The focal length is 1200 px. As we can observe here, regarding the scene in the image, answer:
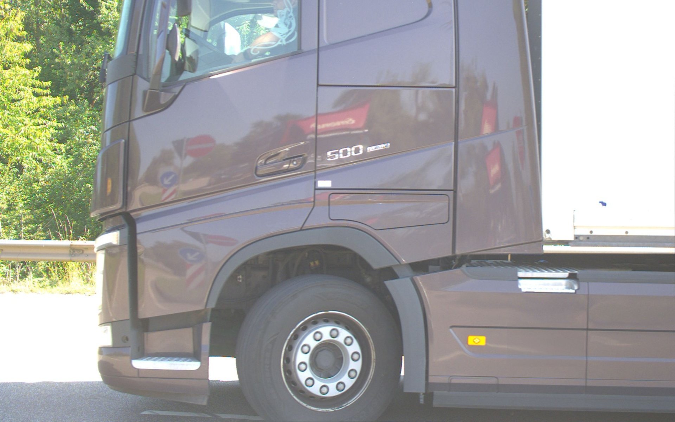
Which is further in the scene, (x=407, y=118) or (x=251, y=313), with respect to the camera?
(x=251, y=313)

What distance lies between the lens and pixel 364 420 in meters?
7.11

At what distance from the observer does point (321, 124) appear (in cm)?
710

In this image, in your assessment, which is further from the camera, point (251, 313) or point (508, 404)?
point (251, 313)

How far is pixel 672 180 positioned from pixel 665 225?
0.27 m

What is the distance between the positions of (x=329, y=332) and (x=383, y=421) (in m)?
0.64

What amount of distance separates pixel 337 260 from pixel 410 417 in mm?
1095

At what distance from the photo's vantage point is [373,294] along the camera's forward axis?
7.09 m

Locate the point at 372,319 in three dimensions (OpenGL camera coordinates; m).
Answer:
(0.22, -0.66, -7.13)

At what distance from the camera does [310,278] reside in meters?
7.65

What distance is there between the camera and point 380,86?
7.11 metres

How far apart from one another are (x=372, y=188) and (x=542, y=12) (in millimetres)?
1438

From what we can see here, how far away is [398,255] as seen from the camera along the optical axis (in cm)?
707

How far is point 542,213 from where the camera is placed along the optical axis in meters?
7.08

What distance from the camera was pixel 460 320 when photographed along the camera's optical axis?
23.1 feet

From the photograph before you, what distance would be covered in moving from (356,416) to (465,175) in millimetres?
1550

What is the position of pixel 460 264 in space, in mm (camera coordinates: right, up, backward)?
(740, -341, -7112)

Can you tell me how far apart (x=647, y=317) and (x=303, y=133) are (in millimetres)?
2278

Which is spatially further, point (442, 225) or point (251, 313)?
point (251, 313)

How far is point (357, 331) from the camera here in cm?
718

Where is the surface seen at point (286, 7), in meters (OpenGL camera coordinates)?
(-0.37, 1.52, -9.24)
